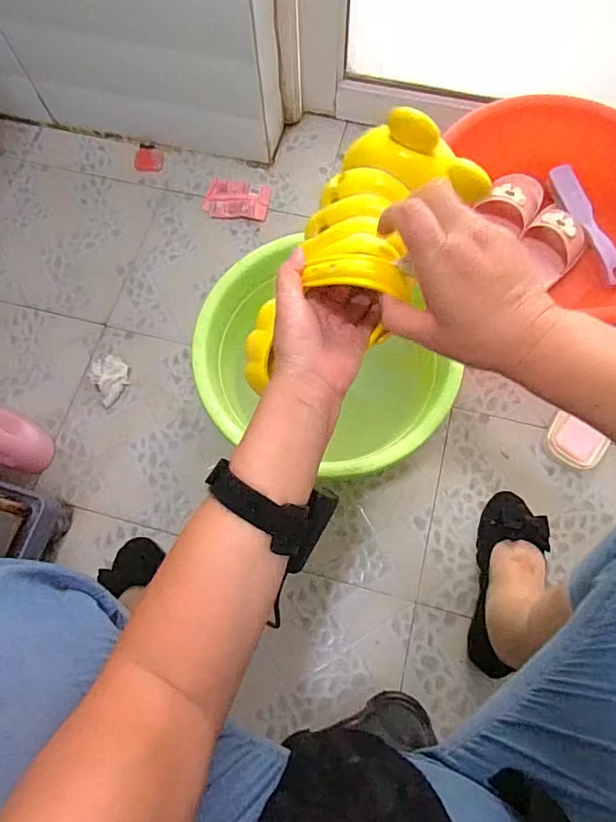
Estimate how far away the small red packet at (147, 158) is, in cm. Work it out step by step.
Endpoints: (134, 159), (164, 159)
Physical size ≈ 5.8 cm
Apparent size = 164 - 134 = 30 px
Focal length ≈ 470 px
Distance from the camera = focal length × physical size / apparent size = 470 × 5.8 / 30 = 90.9 cm
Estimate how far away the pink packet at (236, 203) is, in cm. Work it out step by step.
Endpoints: (204, 196), (270, 204)
Physical size ≈ 12.5 cm
Apparent size = √((270 - 204)² + (204 - 196)²) = 66 px
Distance from the camera = focal length × physical size / apparent size = 470 × 12.5 / 66 = 89.0 cm
